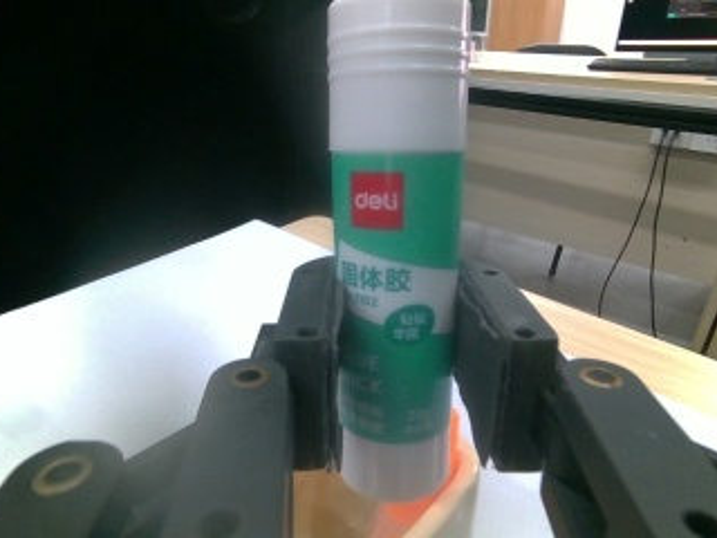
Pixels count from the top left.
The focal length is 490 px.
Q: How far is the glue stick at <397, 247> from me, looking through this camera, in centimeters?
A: Approximately 8.7 cm.
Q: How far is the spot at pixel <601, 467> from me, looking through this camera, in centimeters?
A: Approximately 5.5 cm.
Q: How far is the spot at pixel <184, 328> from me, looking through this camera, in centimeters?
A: Approximately 42.3 cm.
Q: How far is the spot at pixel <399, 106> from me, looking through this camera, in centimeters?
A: Approximately 8.1 cm.
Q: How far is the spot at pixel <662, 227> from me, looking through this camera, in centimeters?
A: Approximately 129.0 cm.
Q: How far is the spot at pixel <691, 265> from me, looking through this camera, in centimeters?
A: Approximately 129.0 cm.
